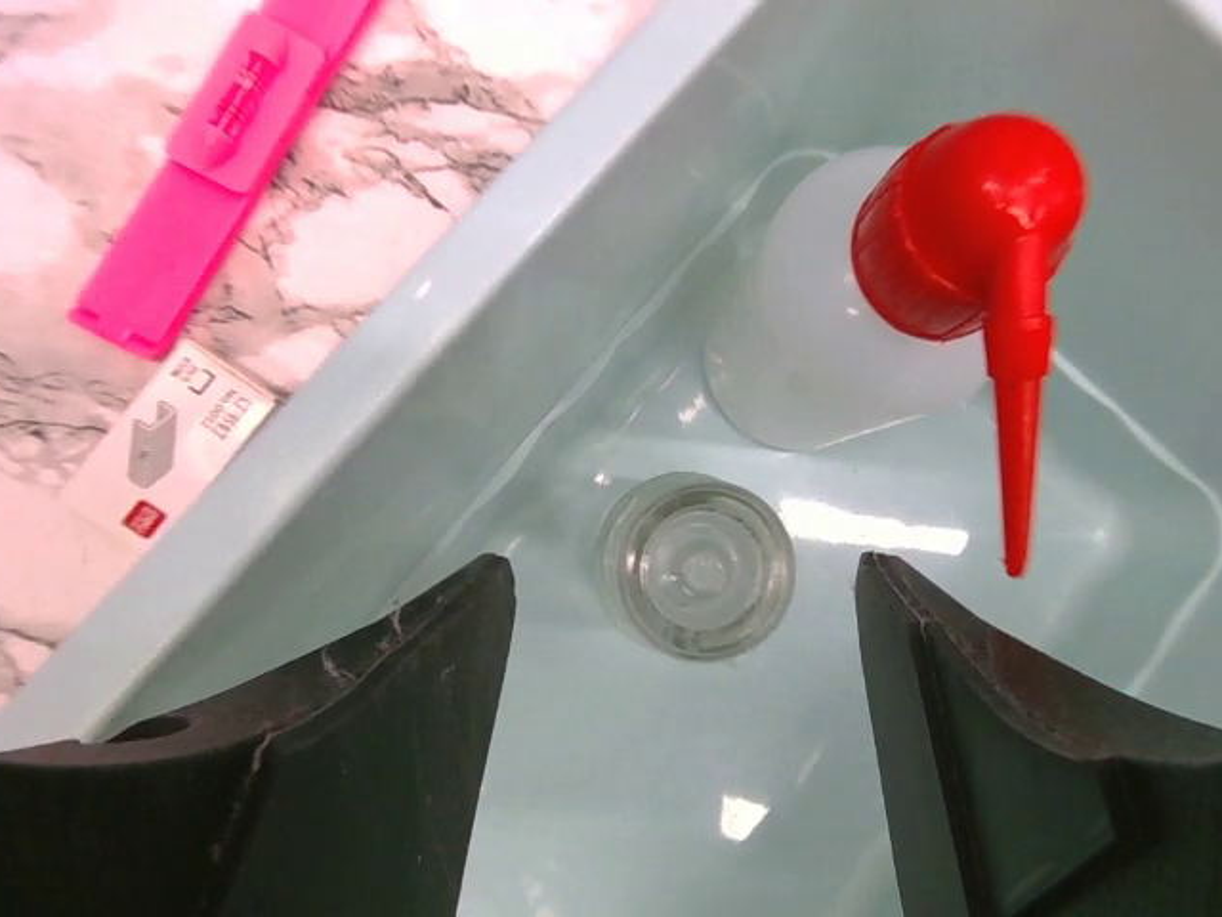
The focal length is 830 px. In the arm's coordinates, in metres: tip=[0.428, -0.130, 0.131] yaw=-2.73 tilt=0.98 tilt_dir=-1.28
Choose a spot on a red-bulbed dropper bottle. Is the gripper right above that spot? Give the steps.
Red-bulbed dropper bottle: pixel (944, 230)
Where the gripper would land: (673, 569)
Offset right in the image ≈ 0.037 m
Offset up in the image ≈ 0.054 m
Image right, in the arm's axes = (cos(yaw), sin(yaw)) = (cos(-2.73), sin(-2.73)) = (-0.916, -0.400)
Image up, in the arm's axes = (-sin(yaw), cos(yaw)) = (0.400, -0.916)
Move = offset right × image right + offset up × image up = 0.037 × (-0.916, -0.400) + 0.054 × (0.400, -0.916) = (-0.012, -0.064) m
Goal = tip + move = (0.428, -0.130) + (-0.012, -0.064) = (0.416, -0.194) m
Length of the move = √((-0.012)² + (-0.064)²) = 0.065 m
Lined up (within 0.02 m)? 0.065 ≥ 0.02, so no
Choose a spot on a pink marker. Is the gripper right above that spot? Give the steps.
Pink marker: pixel (228, 153)
Where the gripper would land: (673, 569)
Offset right in the image ≈ -0.119 m
Offset up in the image ≈ 0.116 m
Image right, in the arm's axes = (cos(yaw), sin(yaw)) = (cos(-2.73), sin(-2.73)) = (-0.916, -0.400)
Image up, in the arm's axes = (-sin(yaw), cos(yaw)) = (0.400, -0.916)
Move = offset right × image right + offset up × image up = -0.119 × (-0.916, -0.400) + 0.116 × (0.400, -0.916) = (0.155, -0.059) m
Goal = tip + move = (0.428, -0.130) + (0.155, -0.059) = (0.583, -0.189) m
Length of the move = √(0.155² + (-0.059)²) = 0.166 m
Lined up (within 0.02 m)? 0.166 ≥ 0.02, so no
